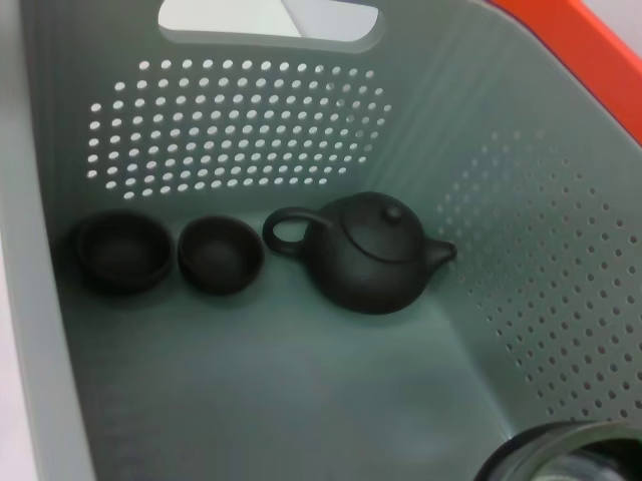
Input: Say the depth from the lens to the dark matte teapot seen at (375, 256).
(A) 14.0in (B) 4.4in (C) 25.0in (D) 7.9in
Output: A
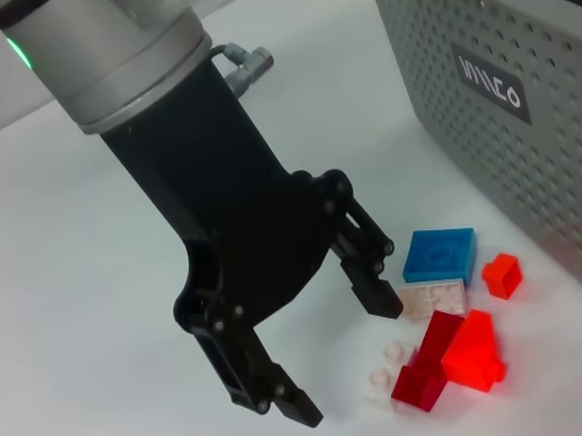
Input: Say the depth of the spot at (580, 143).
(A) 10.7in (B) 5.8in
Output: A
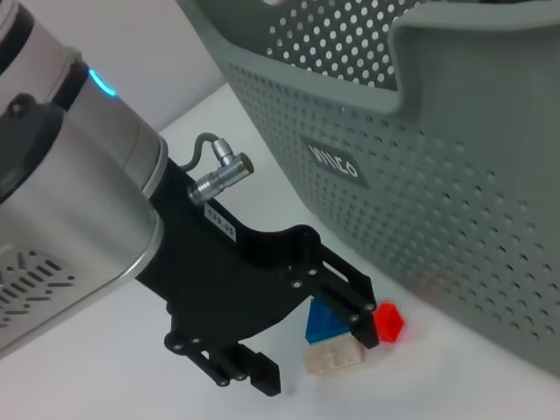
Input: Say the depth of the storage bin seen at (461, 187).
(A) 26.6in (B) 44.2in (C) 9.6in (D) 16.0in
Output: C
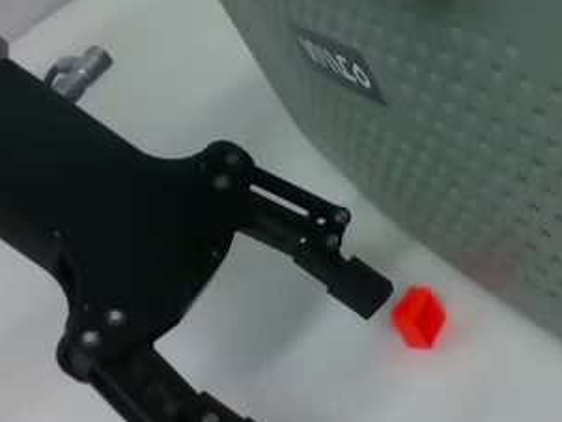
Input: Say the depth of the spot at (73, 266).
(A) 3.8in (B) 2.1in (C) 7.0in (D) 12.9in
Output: D
